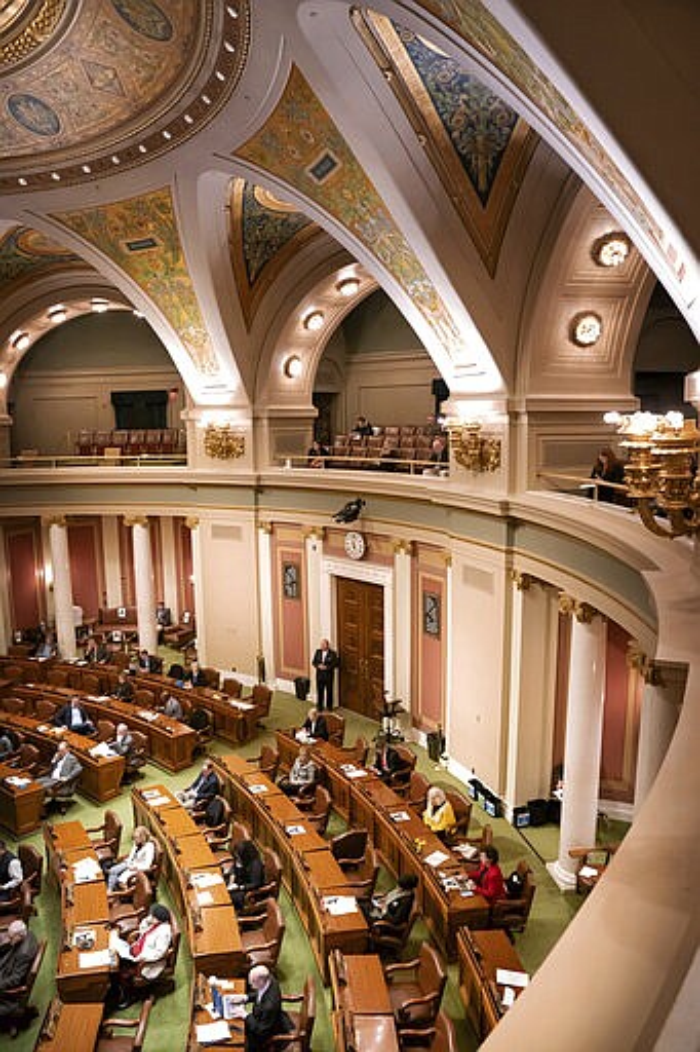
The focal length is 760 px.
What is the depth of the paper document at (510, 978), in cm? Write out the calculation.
Edges: (495, 976), (529, 980)
Real span ~ 28.6 cm
Span in the image = sqrt((529 - 495)**2 + (980 - 976)**2) = 34 px
Depth = focal length * real span / span in the image = 760 * 28.6 / 34 = 639.3 cm
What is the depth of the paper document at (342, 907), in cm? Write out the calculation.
Edges: (322, 907), (357, 903)
Real span ~ 35.3 cm
Span in the image = sqrt((357 - 322)**2 + (907 - 903)**2) = 35 px
Depth = focal length * real span / span in the image = 760 * 35.3 / 35 = 766.5 cm
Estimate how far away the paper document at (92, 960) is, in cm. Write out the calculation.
Edges: (78, 961), (111, 957)
Real span ~ 31.0 cm
Span in the image = sqrt((111 - 78)**2 + (961 - 957)**2) = 33 px
Depth = focal length * real span / span in the image = 760 * 31.0 / 33 = 713.9 cm
